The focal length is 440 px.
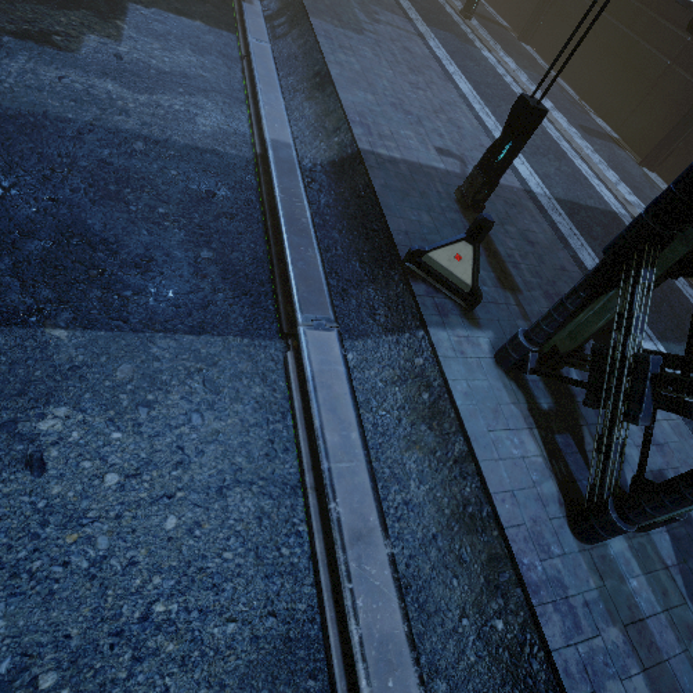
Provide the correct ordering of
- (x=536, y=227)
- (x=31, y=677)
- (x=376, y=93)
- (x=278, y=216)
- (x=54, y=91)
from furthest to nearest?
1. (x=376, y=93)
2. (x=536, y=227)
3. (x=54, y=91)
4. (x=278, y=216)
5. (x=31, y=677)

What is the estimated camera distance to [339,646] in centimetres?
496

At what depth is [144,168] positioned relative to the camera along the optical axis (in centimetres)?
852

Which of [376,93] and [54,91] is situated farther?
[376,93]

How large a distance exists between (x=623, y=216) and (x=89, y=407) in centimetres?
1490

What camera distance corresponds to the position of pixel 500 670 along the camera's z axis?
5.04 metres

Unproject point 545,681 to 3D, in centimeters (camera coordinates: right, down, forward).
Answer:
(212, 351, 480)

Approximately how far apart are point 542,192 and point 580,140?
6.85 meters

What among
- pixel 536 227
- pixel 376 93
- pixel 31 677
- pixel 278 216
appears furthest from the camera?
pixel 376 93

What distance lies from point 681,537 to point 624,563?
1381 mm

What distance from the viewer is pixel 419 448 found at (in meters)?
6.46

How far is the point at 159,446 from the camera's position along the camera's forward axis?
570cm

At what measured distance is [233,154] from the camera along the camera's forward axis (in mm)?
9801

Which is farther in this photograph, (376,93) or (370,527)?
(376,93)

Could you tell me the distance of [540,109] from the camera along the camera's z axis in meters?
8.04

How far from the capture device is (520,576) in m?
5.20

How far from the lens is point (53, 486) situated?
5072 millimetres

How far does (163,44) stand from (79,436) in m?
11.1

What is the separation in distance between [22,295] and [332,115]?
815cm

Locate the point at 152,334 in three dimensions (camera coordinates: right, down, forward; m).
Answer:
(-2.80, -0.21, 6.55)

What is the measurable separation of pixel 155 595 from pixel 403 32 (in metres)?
19.3

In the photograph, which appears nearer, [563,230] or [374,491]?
[374,491]

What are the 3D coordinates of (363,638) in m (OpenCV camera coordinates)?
(0.18, 2.90, 4.60)
